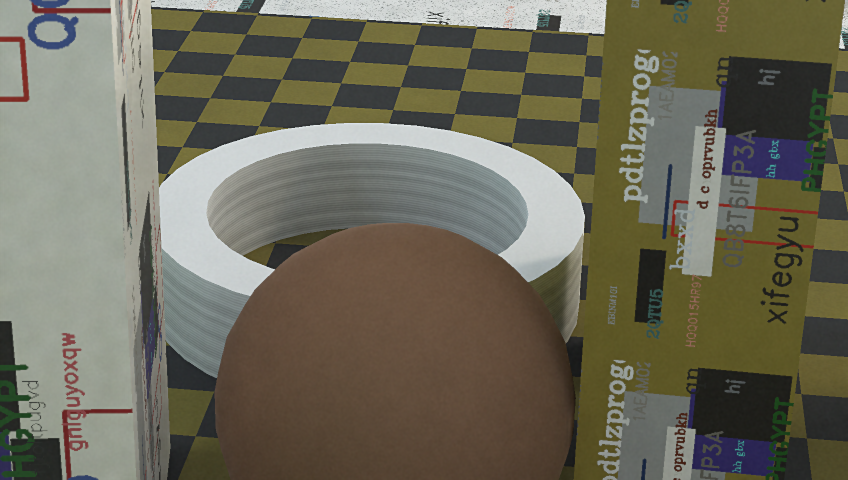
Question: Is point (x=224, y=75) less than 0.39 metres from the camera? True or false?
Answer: false

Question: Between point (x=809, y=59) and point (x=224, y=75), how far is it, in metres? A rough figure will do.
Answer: 0.31 metres

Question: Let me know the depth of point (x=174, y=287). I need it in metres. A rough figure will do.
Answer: 0.43 metres

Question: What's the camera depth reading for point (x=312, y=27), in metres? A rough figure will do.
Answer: 0.63 metres

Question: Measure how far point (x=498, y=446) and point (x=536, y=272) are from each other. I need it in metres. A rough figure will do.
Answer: 0.10 metres

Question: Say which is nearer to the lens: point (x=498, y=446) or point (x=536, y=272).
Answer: point (x=498, y=446)

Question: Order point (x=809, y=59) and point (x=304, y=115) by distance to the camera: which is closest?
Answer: point (x=809, y=59)

